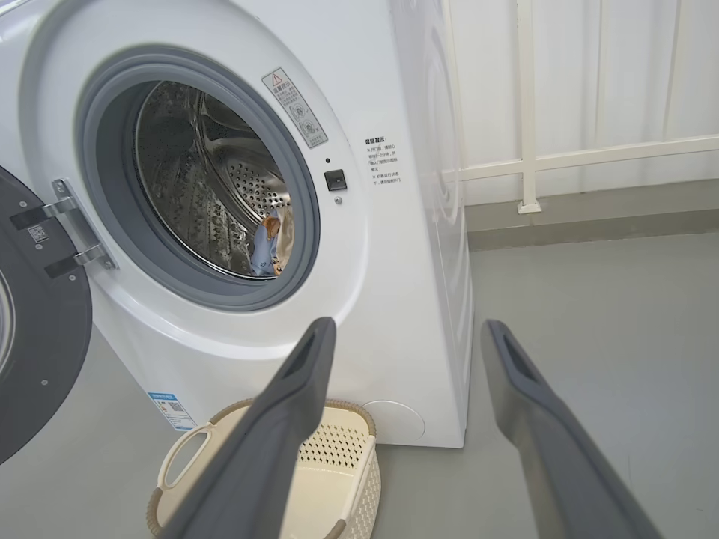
is the surface at x=49, y=395 nearer to camera compared to the surface at x=451, y=53
Reply YES or NO. Answer: YES
Between the surface at x=18, y=403 and the surface at x=480, y=168, how much farther out is the latter? Answer: My estimate is 60.0 cm.
Along the viewing direction, how far away is the surface at x=450, y=386? Answer: Looks like 47.8 cm.
